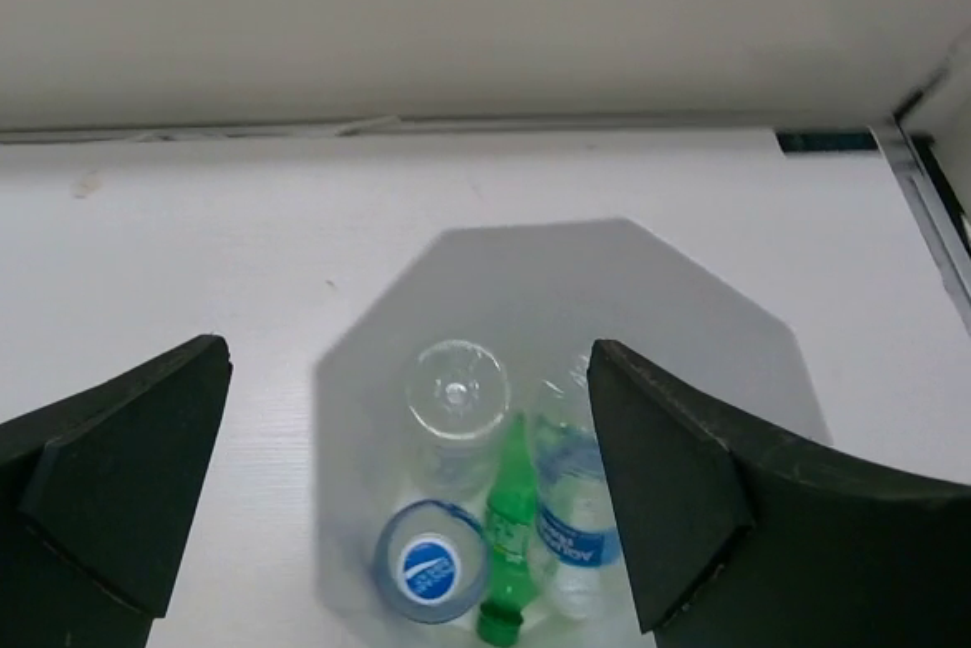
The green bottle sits 367mm from the gripper's fingertips.
